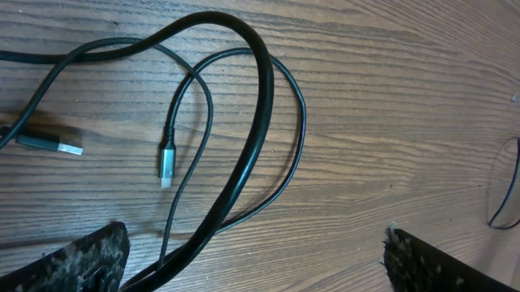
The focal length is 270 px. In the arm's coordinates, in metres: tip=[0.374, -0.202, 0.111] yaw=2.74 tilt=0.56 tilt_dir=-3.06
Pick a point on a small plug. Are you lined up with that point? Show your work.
Small plug: at (166, 170)
Spot straight below the gripper: (181, 162)
Error right in the image ≈ -0.012 m
Error up in the image ≈ -0.003 m
Image right, in the arm's axes = (cos(yaw), sin(yaw)) = (cos(2.74), sin(2.74)) = (-0.920, 0.391)
Image up, in the arm's axes = (-sin(yaw), cos(yaw)) = (-0.391, -0.920)
Move = error right × image right + error up × image up = -0.012 × (-0.920, 0.391) + (-0.003) × (-0.391, -0.920) = (0.012, -0.002) m
Target = tip + move = (0.374, -0.202) + (0.012, -0.002) = (0.386, -0.204) m
Length of the move = √(0.012² + (-0.002)²) = 0.012 m
Lined up (within 0.02 m)? 0.012 < 0.02, so yes
